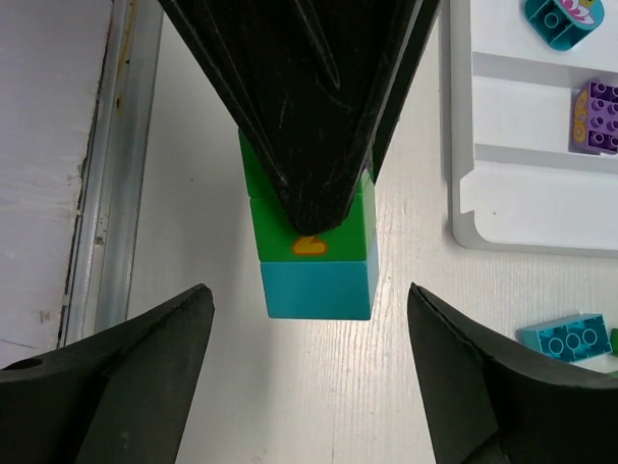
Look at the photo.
Were the wrist camera rolled upside down about its lens axis, would the purple brick @ (x=596, y=117) show up to the left or right of the green brick @ (x=347, y=242)?
[1] right
[2] left
-> 2
Suppose the green brick @ (x=347, y=242) leans over sideways onto the purple brick @ (x=596, y=117). Which side of the green brick @ (x=347, y=242) should be propped, right or left, camera's view?
[1] right
[2] left
-> 1
Cropping in from just one edge, from which edge, bottom or top, would the purple brick @ (x=596, y=117) survive longer than the green brick @ (x=347, y=242)?
[1] bottom
[2] top
-> 1
If the purple brick @ (x=596, y=117) and the green brick @ (x=347, y=242) were towed in a line straight toward the camera, would the green brick @ (x=347, y=242) be in front?
[1] yes
[2] no
-> 1
If the image is covered over from the bottom upward, is the purple brick @ (x=596, y=117) hidden before the green brick @ (x=347, y=242)?
[1] yes
[2] no
-> 2
